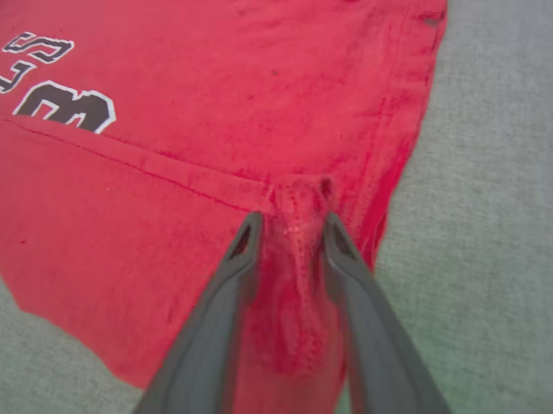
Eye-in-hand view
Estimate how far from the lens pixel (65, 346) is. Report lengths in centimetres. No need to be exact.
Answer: 12
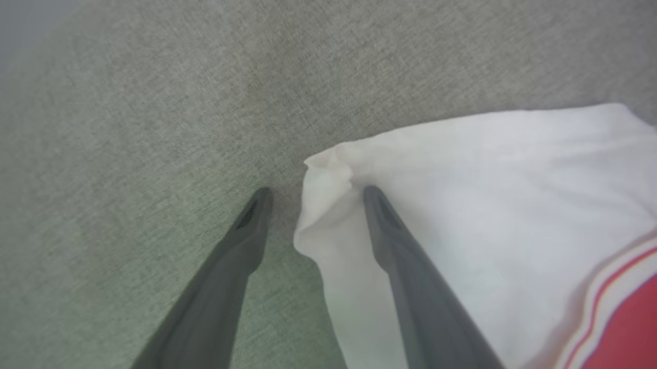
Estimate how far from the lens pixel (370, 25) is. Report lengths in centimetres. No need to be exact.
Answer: 10
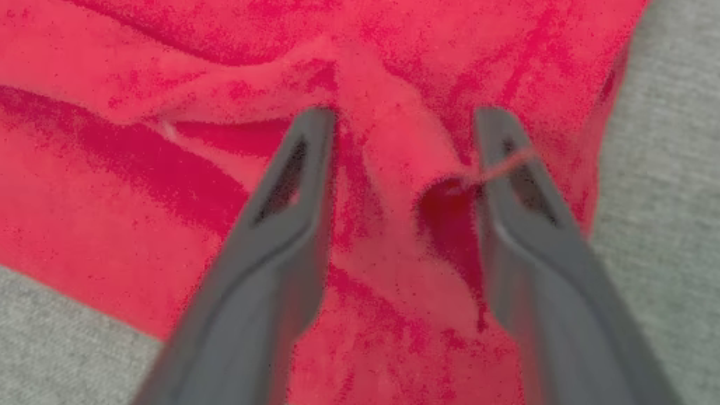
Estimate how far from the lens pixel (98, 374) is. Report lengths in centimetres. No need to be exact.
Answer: 16
